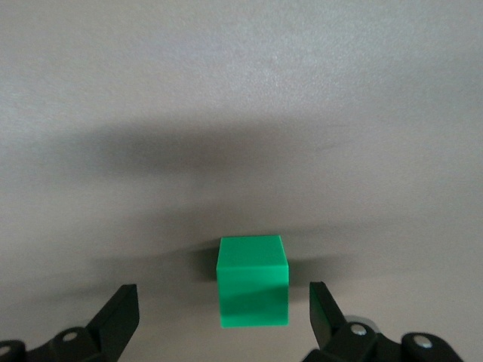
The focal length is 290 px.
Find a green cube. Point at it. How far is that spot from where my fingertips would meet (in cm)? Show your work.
Where the fingertips would meet: pixel (224, 288), depth ≈ 16.4 cm
Green cube: pixel (252, 267), depth ≈ 14.0 cm
Ahead = object depth − fingertip depth = 14.0 − 16.4 = -2.4 cm
Right of the fingertips ≈ 1.5 cm
Down from the fingertips ≈ -1.9 cm
Total distance = √(ahead² + right² + down²) = √((-2.4)² + 1.5² + (-1.9)²) = 3.4 cm
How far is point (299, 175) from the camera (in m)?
0.157
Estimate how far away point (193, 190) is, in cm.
16.0
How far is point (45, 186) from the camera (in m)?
0.159
